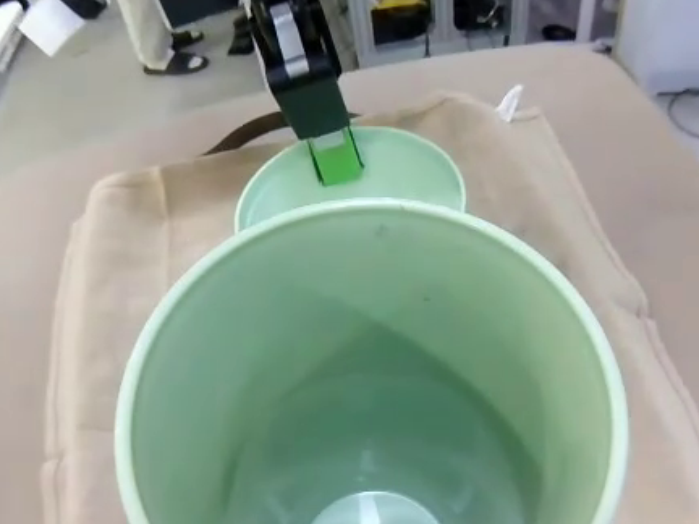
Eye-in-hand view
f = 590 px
**Question:** Estimate the depth separation of the surface at (109, 92) relative to the surface at (60, 500). Measure in millimetres.
**Answer:** 1893 mm

**Question:** Which lies at a shorter distance from the camera: the surface at (120, 186) or the surface at (220, 83)?
**Answer:** the surface at (120, 186)

**Question:** Camera-to-surface at (241, 31) range? Measure in millimetres.
**Answer:** 2300 mm

